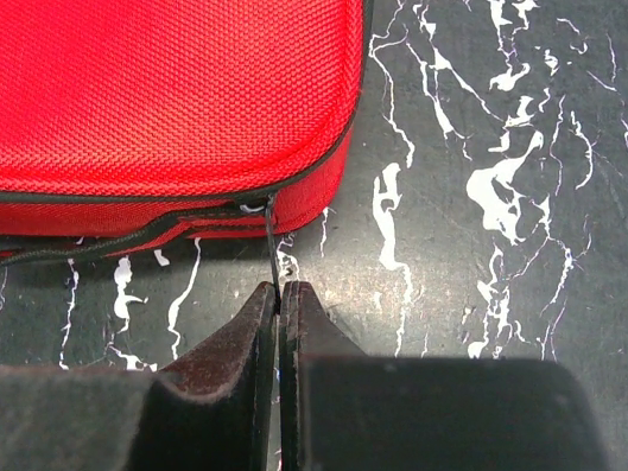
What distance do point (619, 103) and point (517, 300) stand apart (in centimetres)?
11.5

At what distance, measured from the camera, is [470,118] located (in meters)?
0.235

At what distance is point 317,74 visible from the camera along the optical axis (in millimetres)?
128

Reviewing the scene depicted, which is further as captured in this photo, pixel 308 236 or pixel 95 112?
pixel 308 236

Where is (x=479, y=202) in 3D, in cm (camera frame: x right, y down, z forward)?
(8.0, -1.6, 22.7)

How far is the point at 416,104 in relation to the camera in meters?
0.237

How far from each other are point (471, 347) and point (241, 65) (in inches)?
6.29

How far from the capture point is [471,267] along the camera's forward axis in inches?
8.72

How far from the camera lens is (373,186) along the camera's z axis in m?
0.229

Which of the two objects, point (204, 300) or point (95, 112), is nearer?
point (95, 112)

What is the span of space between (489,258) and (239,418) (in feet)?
0.581

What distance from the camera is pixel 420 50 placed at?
0.243 metres

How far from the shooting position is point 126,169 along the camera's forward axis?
4.98 inches

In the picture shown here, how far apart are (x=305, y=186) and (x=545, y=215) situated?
139 millimetres

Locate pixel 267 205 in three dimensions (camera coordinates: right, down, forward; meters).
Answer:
(-0.014, -0.009, 0.141)

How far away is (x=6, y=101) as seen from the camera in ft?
0.435

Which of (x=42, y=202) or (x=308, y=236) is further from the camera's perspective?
(x=308, y=236)

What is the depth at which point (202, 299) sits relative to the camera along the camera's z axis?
220 millimetres

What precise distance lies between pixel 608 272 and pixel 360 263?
0.384 feet

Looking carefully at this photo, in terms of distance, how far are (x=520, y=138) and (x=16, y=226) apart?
22.7 cm

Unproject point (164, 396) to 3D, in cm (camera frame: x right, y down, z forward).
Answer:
(-1.3, 1.4, 4.0)
